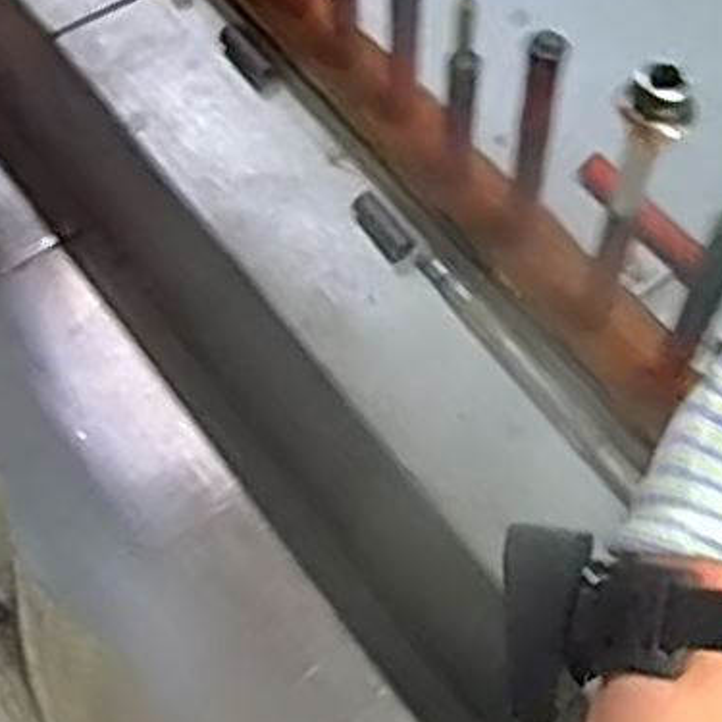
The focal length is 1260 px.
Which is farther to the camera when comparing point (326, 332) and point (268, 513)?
point (268, 513)

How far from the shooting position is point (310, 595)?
0.78 m

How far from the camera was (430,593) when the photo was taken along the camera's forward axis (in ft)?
2.42

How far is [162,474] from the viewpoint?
0.82 metres

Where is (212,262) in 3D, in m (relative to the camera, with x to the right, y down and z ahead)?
(-0.101, -0.067, 0.862)

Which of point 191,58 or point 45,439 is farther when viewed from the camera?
point 45,439

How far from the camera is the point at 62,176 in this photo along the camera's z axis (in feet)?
3.05

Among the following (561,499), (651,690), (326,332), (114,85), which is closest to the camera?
(651,690)

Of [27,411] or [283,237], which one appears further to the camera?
[27,411]

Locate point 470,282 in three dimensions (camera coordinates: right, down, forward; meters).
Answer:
(0.057, -0.041, 0.656)

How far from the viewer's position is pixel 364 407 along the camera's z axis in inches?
25.42

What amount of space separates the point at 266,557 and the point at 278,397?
102 mm

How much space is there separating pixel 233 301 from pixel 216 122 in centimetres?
15.5

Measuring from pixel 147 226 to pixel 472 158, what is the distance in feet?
1.05

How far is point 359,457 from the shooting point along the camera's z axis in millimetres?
781

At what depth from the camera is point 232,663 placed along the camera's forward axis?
75.7 cm

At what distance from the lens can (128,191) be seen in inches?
35.63

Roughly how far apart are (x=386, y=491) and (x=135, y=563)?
16.4 centimetres

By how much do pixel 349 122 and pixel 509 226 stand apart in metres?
0.14

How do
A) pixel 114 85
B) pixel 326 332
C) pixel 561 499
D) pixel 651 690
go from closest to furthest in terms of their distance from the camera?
1. pixel 651 690
2. pixel 561 499
3. pixel 326 332
4. pixel 114 85

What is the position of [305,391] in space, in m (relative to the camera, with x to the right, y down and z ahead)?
(-0.036, 0.020, 0.805)

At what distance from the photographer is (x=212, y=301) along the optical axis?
85.7 cm

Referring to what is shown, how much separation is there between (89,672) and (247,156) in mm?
315
